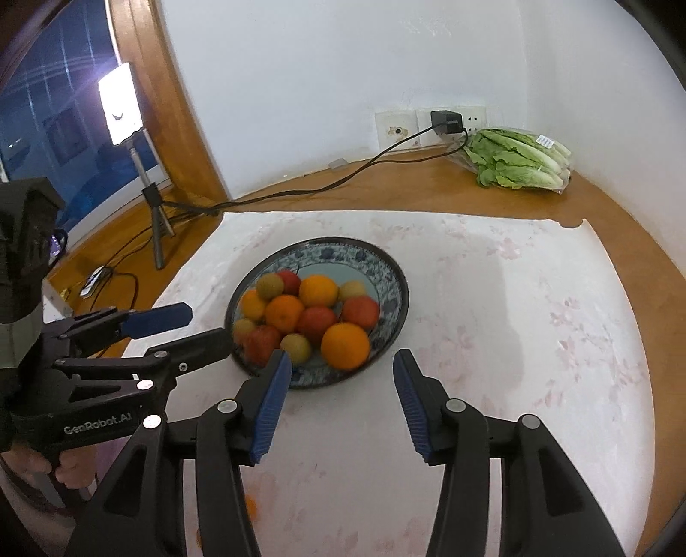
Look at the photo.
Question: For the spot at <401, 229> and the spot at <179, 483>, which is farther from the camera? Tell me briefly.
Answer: I think the spot at <401, 229>.

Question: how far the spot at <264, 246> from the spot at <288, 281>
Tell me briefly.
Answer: 126 millimetres or so.

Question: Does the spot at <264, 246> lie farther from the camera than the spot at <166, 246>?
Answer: Nope

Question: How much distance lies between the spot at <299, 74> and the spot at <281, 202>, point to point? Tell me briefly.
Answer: Roughly 253 millimetres.

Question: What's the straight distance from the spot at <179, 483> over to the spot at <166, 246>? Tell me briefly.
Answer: Estimated: 518 millimetres.

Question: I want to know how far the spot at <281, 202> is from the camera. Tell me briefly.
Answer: Roughly 439 millimetres from the viewpoint.

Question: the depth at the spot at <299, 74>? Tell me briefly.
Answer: Maybe 358 millimetres.

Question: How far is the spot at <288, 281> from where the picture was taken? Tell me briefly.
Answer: 245 millimetres from the camera.

